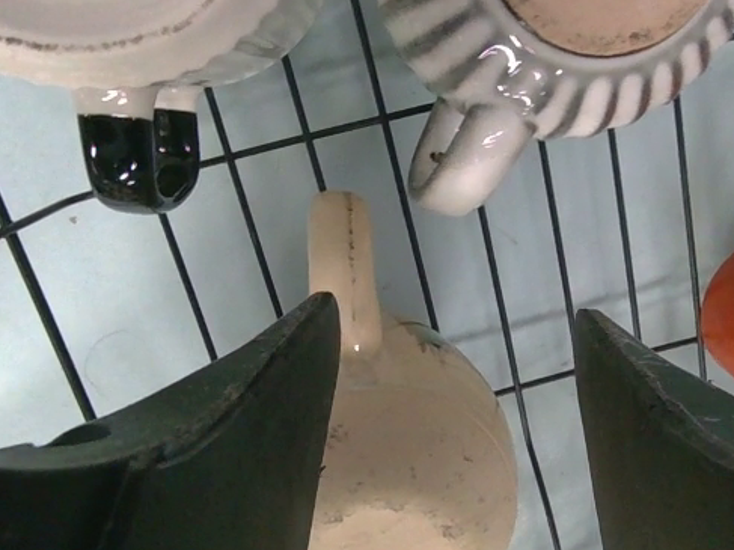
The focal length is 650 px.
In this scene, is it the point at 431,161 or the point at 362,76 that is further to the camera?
the point at 362,76

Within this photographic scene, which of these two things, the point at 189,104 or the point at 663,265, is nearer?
the point at 189,104

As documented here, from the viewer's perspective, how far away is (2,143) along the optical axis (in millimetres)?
240

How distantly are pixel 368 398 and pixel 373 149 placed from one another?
11.1cm

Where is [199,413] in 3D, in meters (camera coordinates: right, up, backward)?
(-0.021, -0.018, -0.090)

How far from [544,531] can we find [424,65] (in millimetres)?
232

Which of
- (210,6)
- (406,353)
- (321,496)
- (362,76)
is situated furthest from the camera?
(362,76)

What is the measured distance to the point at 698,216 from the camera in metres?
0.256

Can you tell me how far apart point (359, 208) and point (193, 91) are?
5.8 cm

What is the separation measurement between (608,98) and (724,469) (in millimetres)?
111

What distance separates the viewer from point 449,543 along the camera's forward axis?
16.4 centimetres

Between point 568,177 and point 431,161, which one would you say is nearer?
point 431,161

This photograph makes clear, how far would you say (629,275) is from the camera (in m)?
0.259

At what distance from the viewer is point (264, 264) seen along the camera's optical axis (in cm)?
25.5

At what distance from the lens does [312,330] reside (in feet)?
0.424

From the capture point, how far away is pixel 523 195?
251 millimetres

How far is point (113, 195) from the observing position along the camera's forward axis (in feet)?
0.525

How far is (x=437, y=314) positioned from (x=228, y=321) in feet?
0.271

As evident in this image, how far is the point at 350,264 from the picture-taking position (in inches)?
6.67

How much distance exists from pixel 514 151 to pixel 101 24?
95mm

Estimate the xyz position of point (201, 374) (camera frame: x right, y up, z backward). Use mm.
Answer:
(-25, -15, -107)

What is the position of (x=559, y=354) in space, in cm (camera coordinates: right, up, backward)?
(8.4, -3.5, -27.2)

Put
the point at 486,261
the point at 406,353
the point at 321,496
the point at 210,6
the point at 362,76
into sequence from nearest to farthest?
the point at 210,6 < the point at 321,496 < the point at 406,353 < the point at 362,76 < the point at 486,261
